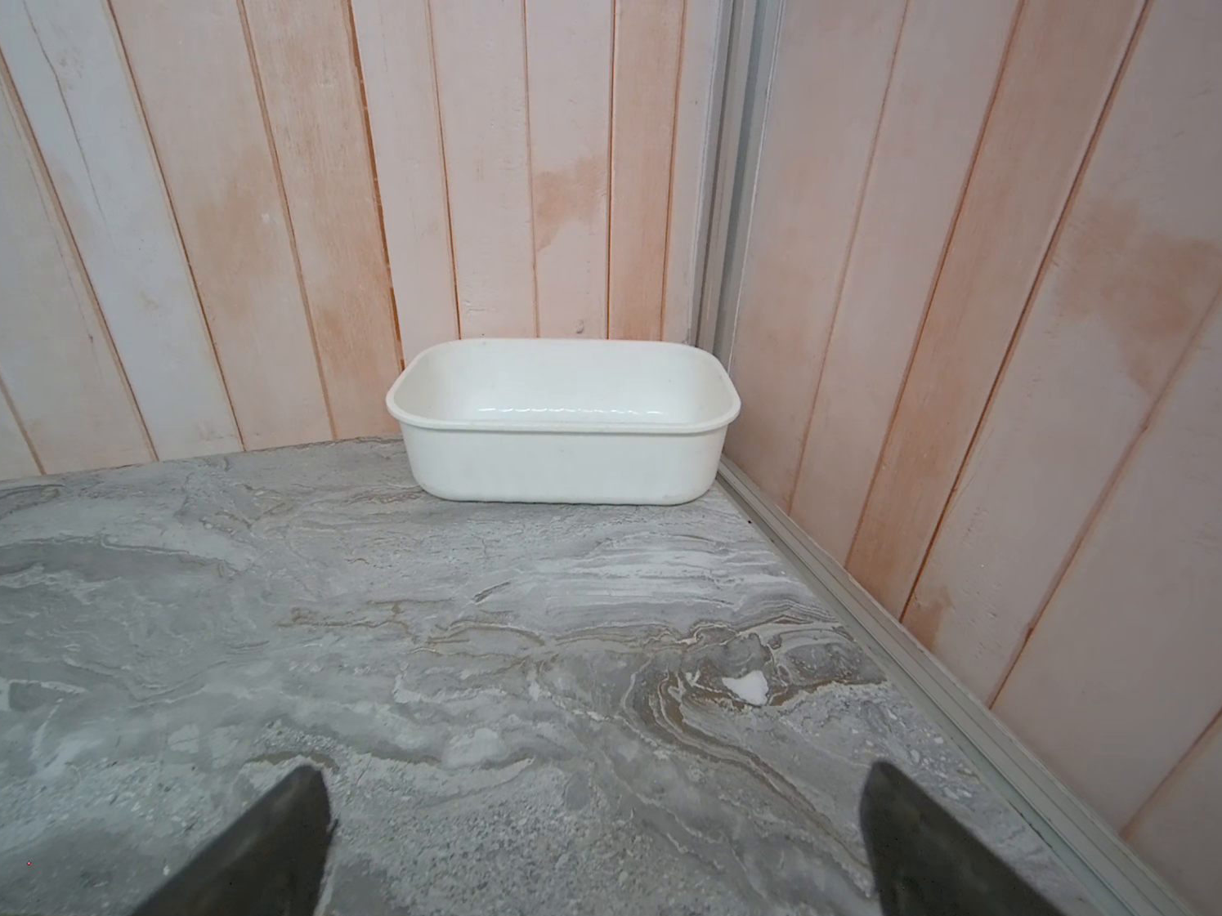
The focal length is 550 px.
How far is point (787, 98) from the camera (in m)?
0.408
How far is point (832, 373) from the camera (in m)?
0.402
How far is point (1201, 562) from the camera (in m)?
0.216
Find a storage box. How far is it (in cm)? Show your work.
Location: (566, 463)
Endpoints: (392, 417), (731, 424)
Size in pixels = √((731 − 392)² + (424 − 417)²) = 339 px
Physical size ≈ 22.1 cm
Distance = focal length × physical size ÷ size in pixels = 550 × 22.1 ÷ 339 = 35.9 cm
